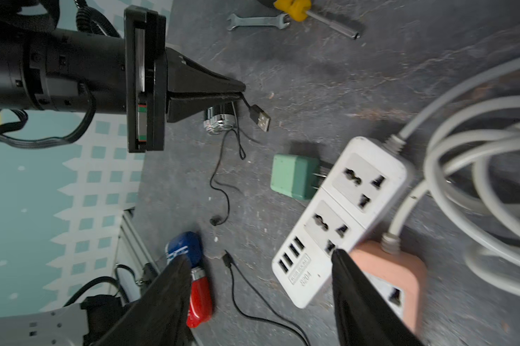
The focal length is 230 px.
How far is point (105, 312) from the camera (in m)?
0.365
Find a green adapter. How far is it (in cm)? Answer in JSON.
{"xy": [293, 177], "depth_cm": 24.3}
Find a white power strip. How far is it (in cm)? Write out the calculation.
Location: (338, 220)
Endpoints: (288, 295), (387, 151)
Apparent size = √((387 - 288)² + (295 - 151)²) = 175 px
Actual size ≈ 15.7 cm
Depth = focal length · actual size / apparent size = 230 · 15.7 / 175 = 20.6 cm
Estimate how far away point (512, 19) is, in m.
0.161
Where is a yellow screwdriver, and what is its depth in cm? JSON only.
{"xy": [291, 4], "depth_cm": 26.7}
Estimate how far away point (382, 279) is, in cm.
17.5
